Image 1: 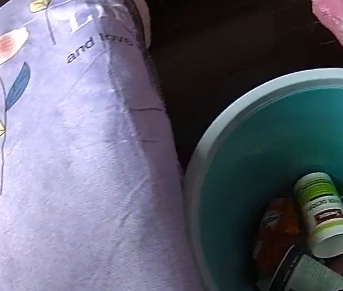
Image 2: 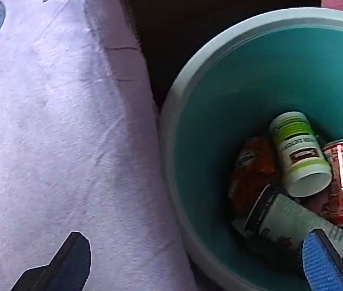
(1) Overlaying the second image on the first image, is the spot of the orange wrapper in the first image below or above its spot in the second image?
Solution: below
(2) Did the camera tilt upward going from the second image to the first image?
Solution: yes
